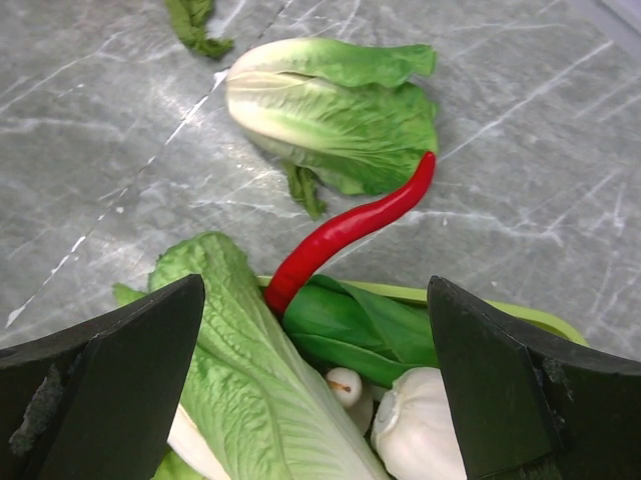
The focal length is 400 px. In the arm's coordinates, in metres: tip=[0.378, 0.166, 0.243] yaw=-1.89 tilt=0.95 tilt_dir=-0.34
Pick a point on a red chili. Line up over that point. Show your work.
Red chili: pixel (366, 219)
Spot straight below the gripper: (317, 278)
Offset right in the image ~ 0.030 m
Offset up in the image ~ 0.036 m
Image right, in the arm's axes = (cos(yaw), sin(yaw)) = (cos(-1.89), sin(-1.89)) = (-0.314, -0.949)
Image up, in the arm's axes = (-sin(yaw), cos(yaw)) = (0.949, -0.314)
Move = offset right * image right + offset up * image up = 0.030 * (-0.314, -0.949) + 0.036 * (0.949, -0.314) = (0.025, -0.040) m
Goal = tip + move = (0.378, 0.166) + (0.025, -0.040) = (0.403, 0.126) m
Distance to move = sqrt(0.025**2 + (-0.040)**2) = 0.047 m
Lined up to begin with (within 0.02 m)? 0.047 >= 0.02, so no
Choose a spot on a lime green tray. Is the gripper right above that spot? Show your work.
Lime green tray: pixel (415, 297)
Spot straight below the gripper: (317, 278)
Offset right in the image ~ 0.074 m
Offset up in the image ~ -0.017 m
Image right, in the arm's axes = (cos(yaw), sin(yaw)) = (cos(-1.89), sin(-1.89)) = (-0.314, -0.949)
Image up, in the arm's axes = (-sin(yaw), cos(yaw)) = (0.949, -0.314)
Move = offset right * image right + offset up * image up = 0.074 * (-0.314, -0.949) + (-0.017) * (0.949, -0.314) = (-0.039, -0.065) m
Goal = tip + move = (0.378, 0.166) + (-0.039, -0.065) = (0.339, 0.101) m
Distance to move = sqrt((-0.039)**2 + (-0.065)**2) = 0.076 m
Lined up (within 0.02 m)? 0.076 >= 0.02, so no
